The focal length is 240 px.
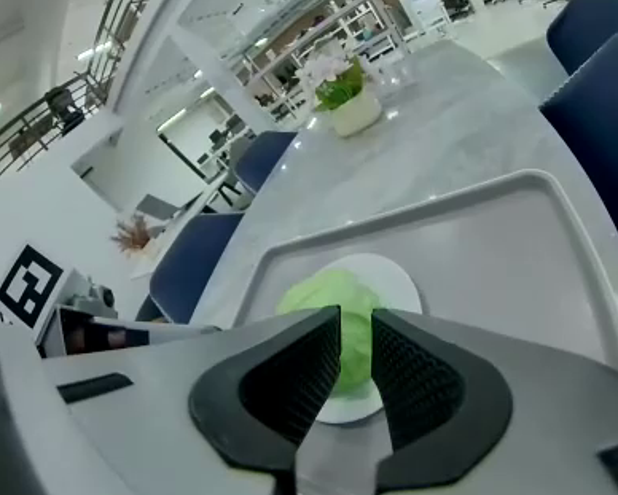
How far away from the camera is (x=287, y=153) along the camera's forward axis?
2.637ft

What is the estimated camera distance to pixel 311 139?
724 millimetres

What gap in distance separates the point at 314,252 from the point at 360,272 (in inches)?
4.18

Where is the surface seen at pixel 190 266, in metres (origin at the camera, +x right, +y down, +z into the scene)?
(-0.323, 0.059, 0.659)

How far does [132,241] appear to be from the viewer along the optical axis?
117.8 cm

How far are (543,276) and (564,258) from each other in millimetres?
21

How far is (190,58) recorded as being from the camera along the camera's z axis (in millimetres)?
2401

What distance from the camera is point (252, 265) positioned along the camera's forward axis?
18.55 inches

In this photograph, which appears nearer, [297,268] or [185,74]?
[297,268]

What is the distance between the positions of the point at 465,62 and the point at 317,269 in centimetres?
57.4

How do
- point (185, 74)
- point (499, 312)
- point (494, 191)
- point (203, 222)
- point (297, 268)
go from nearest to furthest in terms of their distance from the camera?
point (499, 312), point (494, 191), point (297, 268), point (203, 222), point (185, 74)

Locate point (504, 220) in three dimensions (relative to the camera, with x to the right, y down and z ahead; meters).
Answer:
(0.168, -0.017, 0.168)

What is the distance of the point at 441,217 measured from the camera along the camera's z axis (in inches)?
8.64

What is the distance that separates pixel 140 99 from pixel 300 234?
5312 millimetres

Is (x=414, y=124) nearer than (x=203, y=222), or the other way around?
(x=414, y=124)

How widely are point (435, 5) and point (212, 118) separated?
256.40 inches

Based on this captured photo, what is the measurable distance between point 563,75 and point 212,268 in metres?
2.709

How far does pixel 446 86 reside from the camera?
375 mm

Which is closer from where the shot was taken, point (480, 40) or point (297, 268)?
point (297, 268)

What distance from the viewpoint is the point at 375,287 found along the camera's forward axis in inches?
8.57

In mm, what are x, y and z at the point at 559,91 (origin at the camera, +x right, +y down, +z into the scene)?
(345, -202, 176)

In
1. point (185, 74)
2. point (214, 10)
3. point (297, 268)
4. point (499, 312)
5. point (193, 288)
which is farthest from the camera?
point (185, 74)

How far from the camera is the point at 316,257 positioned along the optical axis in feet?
1.073
